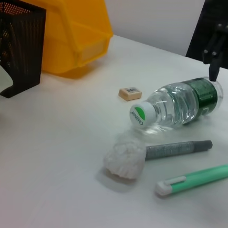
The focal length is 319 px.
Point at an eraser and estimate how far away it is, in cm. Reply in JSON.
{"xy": [129, 93], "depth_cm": 49.6}
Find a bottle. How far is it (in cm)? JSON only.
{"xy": [181, 102], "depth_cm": 42.7}
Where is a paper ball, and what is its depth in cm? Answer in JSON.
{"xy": [125, 158], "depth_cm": 32.0}
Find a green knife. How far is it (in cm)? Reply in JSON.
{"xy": [195, 180], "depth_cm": 34.1}
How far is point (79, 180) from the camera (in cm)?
32.1
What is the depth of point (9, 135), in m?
0.36
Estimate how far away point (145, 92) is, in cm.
54.7
